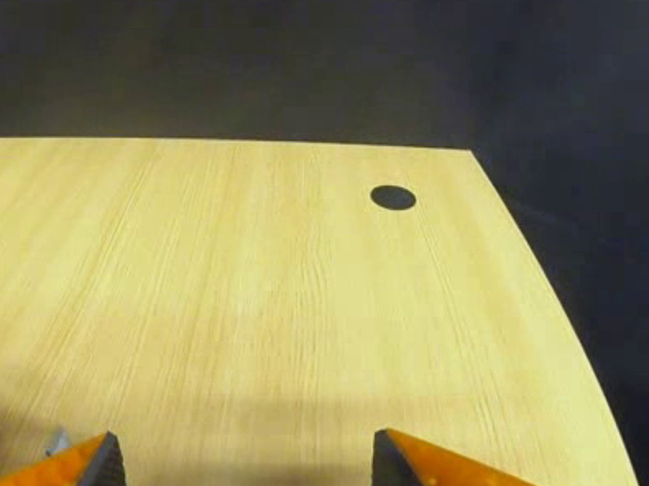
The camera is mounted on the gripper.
Pixel (585, 168) or pixel (151, 304), which one's closer? Closer: pixel (151, 304)
Would pixel (153, 204) be farther from the viewpoint than the light wooden table @ (230, 298)? Yes.
Any idea how far pixel (585, 168) is from the light wooden table @ (230, 298)? I'd say 0.527 metres.
Guess how far pixel (574, 105) is from the lens. 0.623 metres.
So how far is pixel (520, 10) from pixel (153, 204)? roughly 0.518 metres
For this image, determine the depth of pixel (520, 10). 0.567 metres or so.
I'd like to know the distance between pixel (574, 105) and pixel (151, 304). Just about 0.579 metres.
